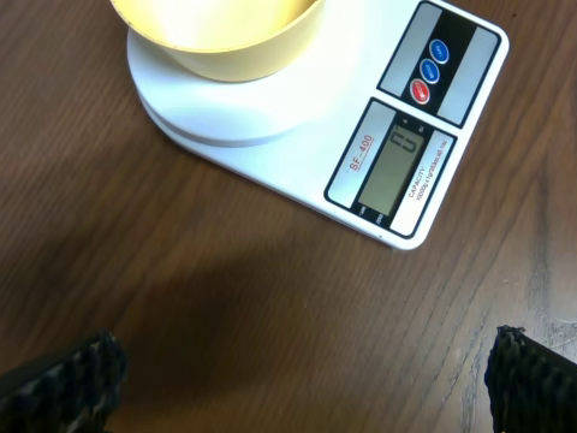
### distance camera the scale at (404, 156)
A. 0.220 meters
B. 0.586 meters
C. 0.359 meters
A

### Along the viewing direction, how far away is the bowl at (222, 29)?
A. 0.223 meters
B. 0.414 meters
A

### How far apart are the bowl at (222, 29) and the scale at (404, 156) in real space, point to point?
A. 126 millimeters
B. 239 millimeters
A

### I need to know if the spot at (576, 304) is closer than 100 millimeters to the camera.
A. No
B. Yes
A

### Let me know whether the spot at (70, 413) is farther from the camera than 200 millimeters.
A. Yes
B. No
B

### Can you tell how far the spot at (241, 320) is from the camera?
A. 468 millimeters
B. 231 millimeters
B

